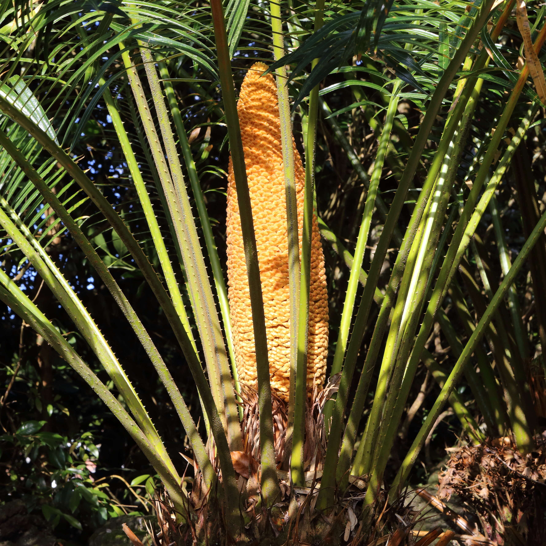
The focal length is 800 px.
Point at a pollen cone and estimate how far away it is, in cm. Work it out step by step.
Pixel: (270, 245)
Opposite edges: (256, 63), (286, 398)
Size in the image = √((286 - 256)² + (398 - 63)²) = 336 px
Actual size ≈ 50.0 cm
Depth = focal length · actual size / size in the image = 800 · 50.0 / 336 = 119.0 cm
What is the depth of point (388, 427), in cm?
109.2
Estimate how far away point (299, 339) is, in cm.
107.5
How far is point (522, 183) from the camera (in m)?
1.496
